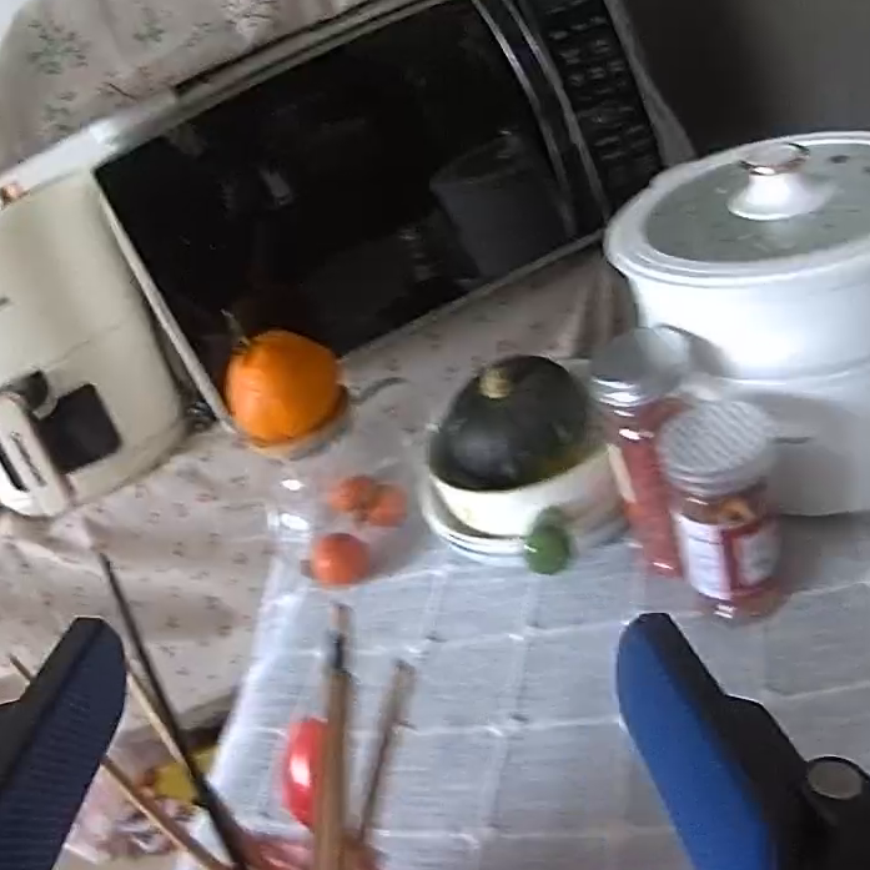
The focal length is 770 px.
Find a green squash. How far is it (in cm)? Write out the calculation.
Location: (518, 426)
Opposite edges: (491, 364), (523, 486)
Span in the image = sqrt((523 - 491)^2 + (486 - 364)^2) = 126 px
Real span: about 8.4 cm
Depth = focal length * real span / span in the image = 770 * 8.4 / 126 = 51.3 cm
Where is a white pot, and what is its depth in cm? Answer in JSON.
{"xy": [809, 262], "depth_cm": 32.7}
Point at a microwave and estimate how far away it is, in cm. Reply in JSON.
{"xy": [401, 161], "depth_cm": 58.4}
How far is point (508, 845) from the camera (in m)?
0.341
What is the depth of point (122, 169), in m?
0.542
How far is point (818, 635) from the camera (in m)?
0.355
